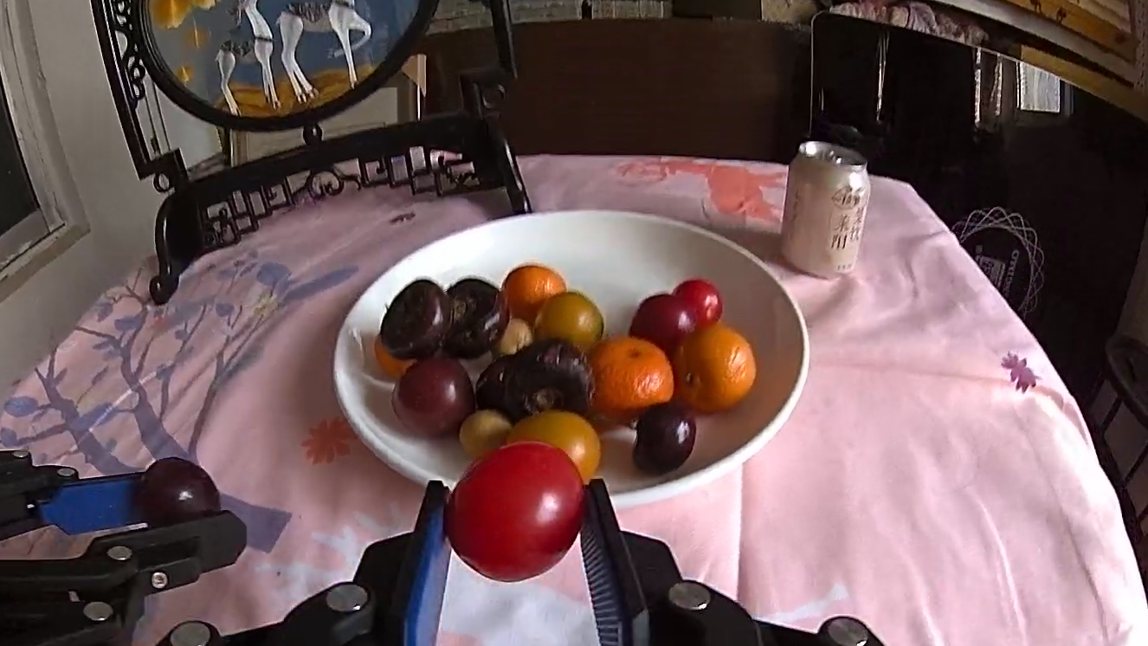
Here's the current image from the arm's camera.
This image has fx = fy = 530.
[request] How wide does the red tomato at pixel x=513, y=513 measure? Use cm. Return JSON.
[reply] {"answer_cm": 3}
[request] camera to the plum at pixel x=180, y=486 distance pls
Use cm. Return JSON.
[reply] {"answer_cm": 14}
